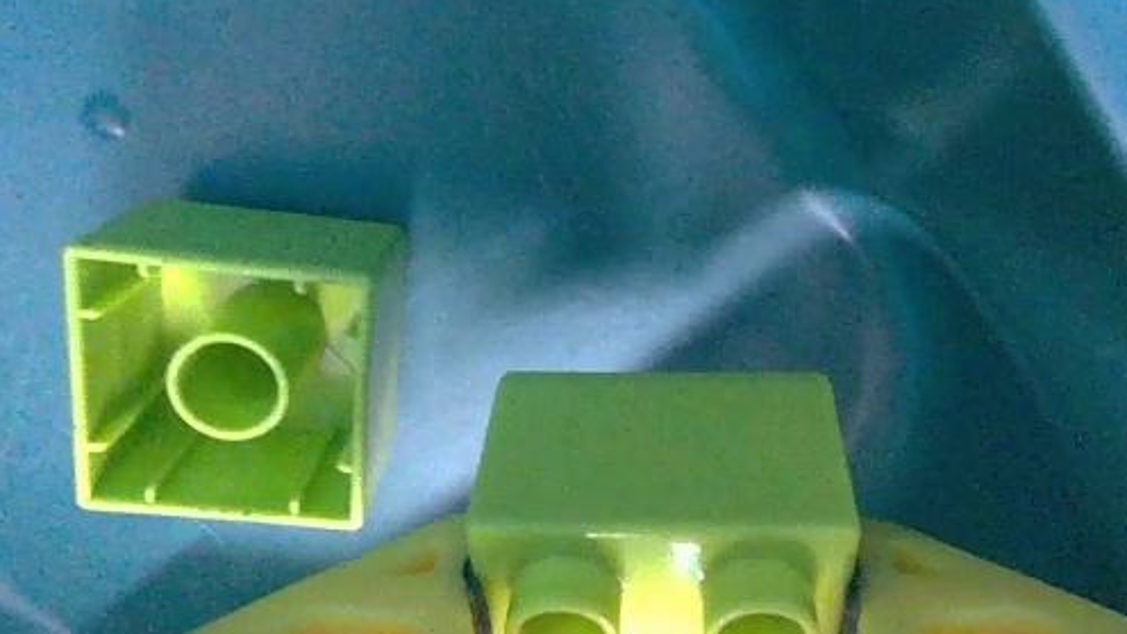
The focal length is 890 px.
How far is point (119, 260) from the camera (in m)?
0.09
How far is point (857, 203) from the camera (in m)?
0.12
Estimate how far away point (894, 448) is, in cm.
12.7
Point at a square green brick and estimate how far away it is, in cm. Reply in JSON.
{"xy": [230, 332], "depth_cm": 9.6}
